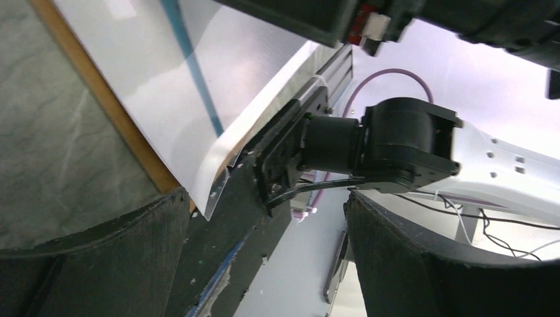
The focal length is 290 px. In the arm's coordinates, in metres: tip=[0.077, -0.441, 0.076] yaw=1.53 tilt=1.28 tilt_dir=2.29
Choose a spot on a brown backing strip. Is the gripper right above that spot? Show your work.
Brown backing strip: pixel (162, 177)
Going straight down, the gripper lands at: (179, 182)
Error right in the picture ≈ -0.012 m
Error up in the picture ≈ 0.006 m
Picture right, in the arm's axes = (cos(yaw), sin(yaw)) = (cos(1.53), sin(1.53)) = (0.041, 0.999)
Picture up, in the arm's axes = (-sin(yaw), cos(yaw)) = (-0.999, 0.041)
Move = error right × picture right + error up × picture up = -0.012 × (0.041, 0.999) + 0.006 × (-0.999, 0.041) = (-0.006, -0.012) m
Target = tip + move = (0.077, -0.441) + (-0.006, -0.012) = (0.071, -0.453) m
Length of the move = √((-0.006)² + (-0.012)²) = 0.013 m
Lined up (within 0.02 m)? 0.013 < 0.02, so yes
